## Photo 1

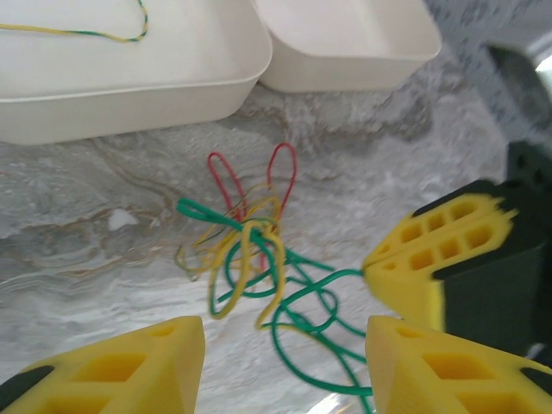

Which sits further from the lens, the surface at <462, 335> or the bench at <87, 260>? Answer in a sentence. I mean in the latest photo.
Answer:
As for the bench at <87, 260> and the surface at <462, 335>, the farther away is the bench at <87, 260>.
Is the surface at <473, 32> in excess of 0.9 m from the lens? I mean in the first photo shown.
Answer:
no
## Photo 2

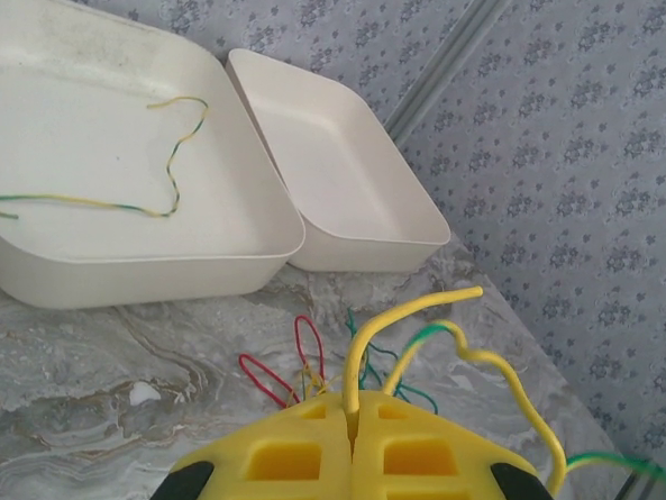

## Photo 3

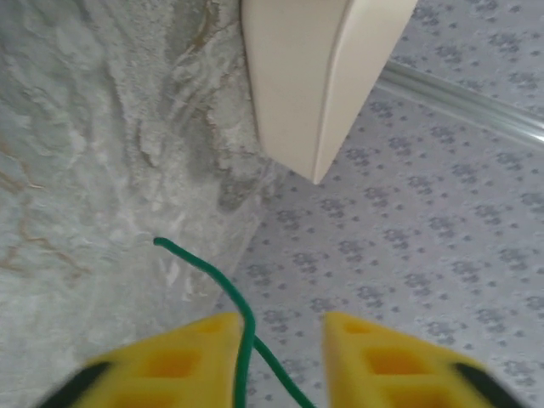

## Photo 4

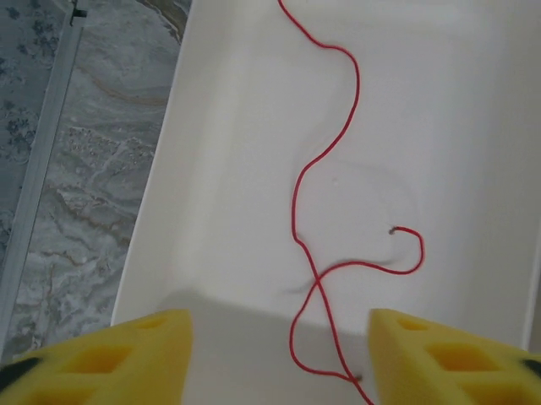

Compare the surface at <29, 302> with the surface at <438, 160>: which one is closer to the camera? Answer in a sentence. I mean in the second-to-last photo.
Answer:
Comparing the surface at <29, 302> and the surface at <438, 160>, the smaller distance from the camera belongs to the surface at <29, 302>.
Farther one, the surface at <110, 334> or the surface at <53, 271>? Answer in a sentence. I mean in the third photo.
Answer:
Between the surface at <110, 334> and the surface at <53, 271>, the object deeper in the scene is the surface at <110, 334>.
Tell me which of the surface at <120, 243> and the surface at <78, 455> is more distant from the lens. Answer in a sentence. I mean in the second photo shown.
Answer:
Between the surface at <78, 455> and the surface at <120, 243>, the one that lies farther from the camera is the surface at <120, 243>.
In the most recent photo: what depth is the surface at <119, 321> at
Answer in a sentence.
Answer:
The surface at <119, 321> lies at roughly 0.223 m from the camera.
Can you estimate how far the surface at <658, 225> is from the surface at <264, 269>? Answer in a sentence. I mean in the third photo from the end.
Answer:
Taking depth into account, the surface at <264, 269> and the surface at <658, 225> are 0.578 m apart.
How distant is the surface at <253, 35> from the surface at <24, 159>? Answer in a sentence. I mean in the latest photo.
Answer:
Going straight from the surface at <24, 159> to the surface at <253, 35> covers 0.280 m.
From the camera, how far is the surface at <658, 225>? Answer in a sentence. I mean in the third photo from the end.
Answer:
The picture puts the surface at <658, 225> at a depth of 0.619 m.
